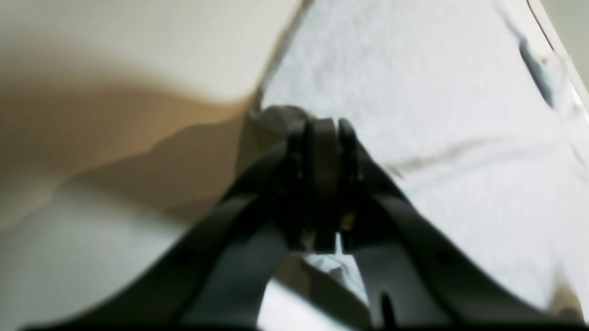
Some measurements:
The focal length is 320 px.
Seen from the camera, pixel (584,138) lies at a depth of 49.5 cm.
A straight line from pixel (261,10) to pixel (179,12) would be 4.9 cm long.
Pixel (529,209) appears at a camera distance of 34.2 cm.
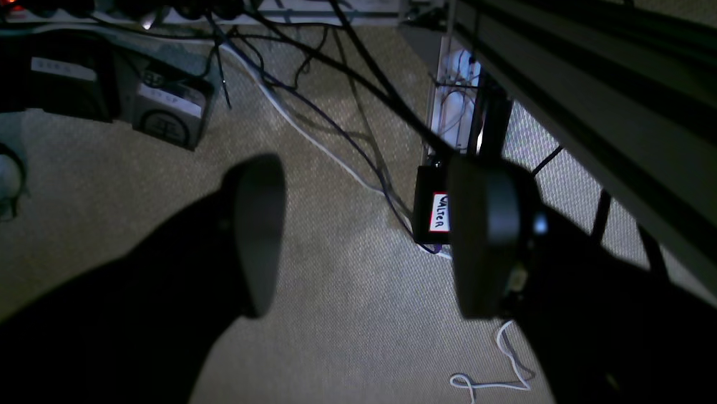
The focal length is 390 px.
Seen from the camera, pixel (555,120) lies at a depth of 18.2 cm.
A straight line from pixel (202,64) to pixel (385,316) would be 55.9 cm long.
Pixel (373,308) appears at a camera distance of 77.8 cm.
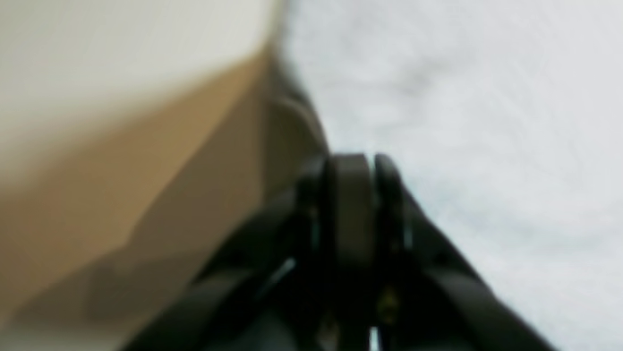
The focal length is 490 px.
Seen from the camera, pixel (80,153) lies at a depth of 15.2 cm.
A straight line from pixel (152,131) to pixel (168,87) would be 1.8 cm long.
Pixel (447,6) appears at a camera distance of 25.0 cm.
